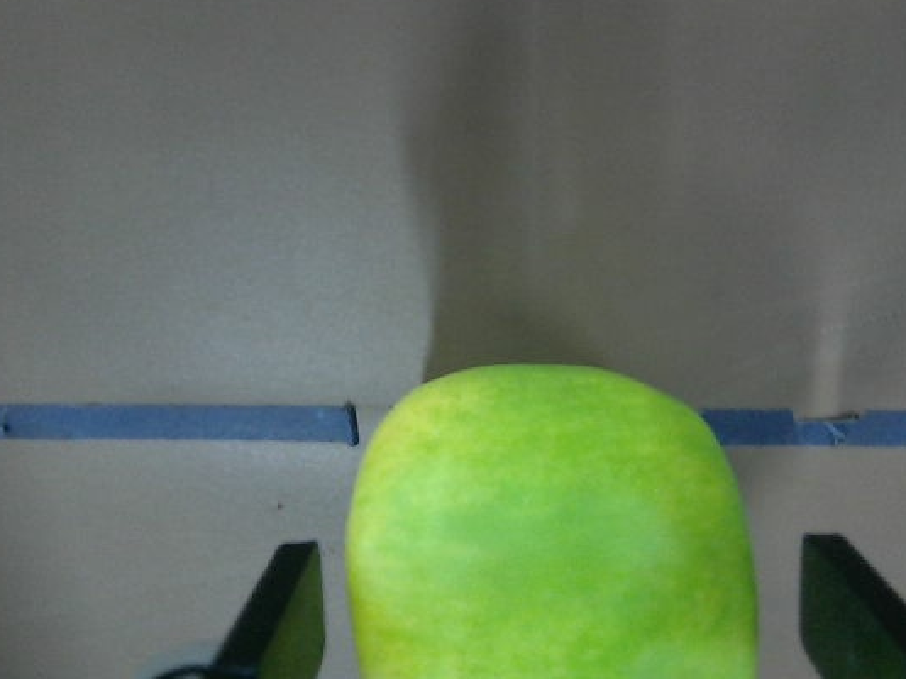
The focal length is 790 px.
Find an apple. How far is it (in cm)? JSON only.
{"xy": [549, 525], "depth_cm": 12.7}
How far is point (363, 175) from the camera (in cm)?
16.3
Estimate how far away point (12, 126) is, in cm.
16.4
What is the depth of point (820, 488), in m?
0.184
